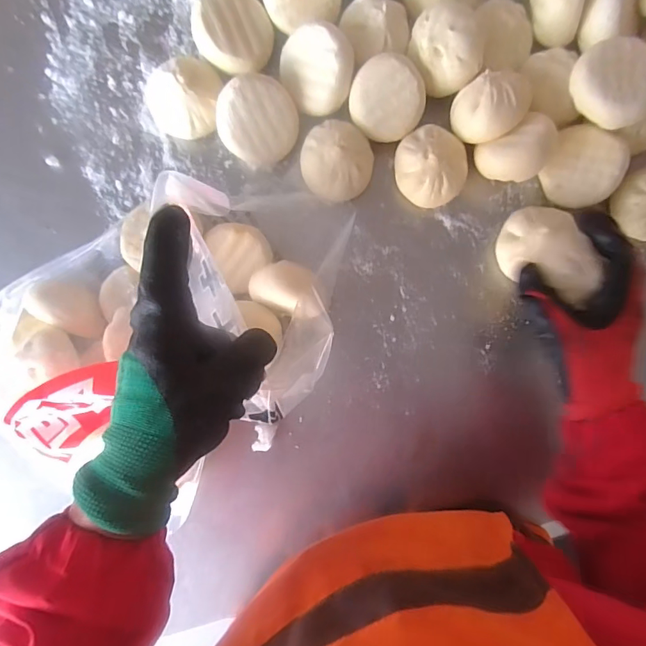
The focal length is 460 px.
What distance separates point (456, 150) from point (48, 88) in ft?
1.41

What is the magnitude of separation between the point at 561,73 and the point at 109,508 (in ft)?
1.67

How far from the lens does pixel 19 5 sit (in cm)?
51.6

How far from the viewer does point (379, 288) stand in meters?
0.49

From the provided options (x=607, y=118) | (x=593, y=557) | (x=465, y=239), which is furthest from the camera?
(x=465, y=239)

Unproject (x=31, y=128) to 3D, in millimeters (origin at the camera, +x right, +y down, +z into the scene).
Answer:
(-308, -205, 517)

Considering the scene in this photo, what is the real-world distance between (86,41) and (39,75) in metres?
0.06

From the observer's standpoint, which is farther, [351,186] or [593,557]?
[351,186]

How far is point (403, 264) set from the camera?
1.600 feet

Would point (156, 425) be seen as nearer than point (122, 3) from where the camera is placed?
Yes

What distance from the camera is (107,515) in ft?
0.79

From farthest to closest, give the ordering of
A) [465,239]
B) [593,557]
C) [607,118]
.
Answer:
[465,239] → [607,118] → [593,557]

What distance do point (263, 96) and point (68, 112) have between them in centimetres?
22.6

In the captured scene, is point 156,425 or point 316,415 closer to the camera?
point 156,425

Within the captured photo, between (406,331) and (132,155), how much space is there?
0.35m

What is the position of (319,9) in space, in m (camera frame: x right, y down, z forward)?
(-0.002, -0.301, 0.464)

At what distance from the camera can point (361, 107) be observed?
1.485 ft

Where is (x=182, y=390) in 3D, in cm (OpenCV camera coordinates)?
(-7.7, 3.8, 25.5)

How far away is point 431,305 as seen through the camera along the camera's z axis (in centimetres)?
48.7

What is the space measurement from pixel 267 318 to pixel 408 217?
188 millimetres

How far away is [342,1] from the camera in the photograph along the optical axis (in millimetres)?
473

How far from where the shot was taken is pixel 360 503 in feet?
1.63

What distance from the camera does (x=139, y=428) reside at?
0.25 m
